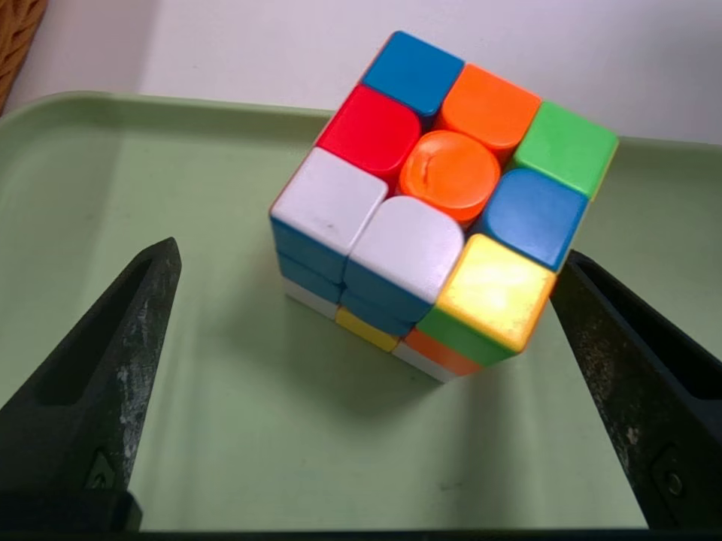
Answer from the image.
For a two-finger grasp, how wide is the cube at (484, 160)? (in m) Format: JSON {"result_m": 0.056}
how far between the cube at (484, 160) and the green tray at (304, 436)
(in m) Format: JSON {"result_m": 0.088}
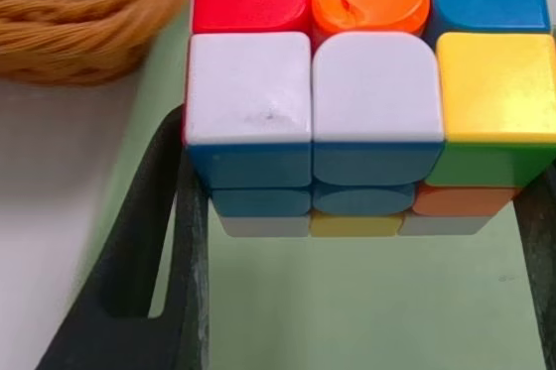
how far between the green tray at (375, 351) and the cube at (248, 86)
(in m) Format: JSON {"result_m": 0.155}
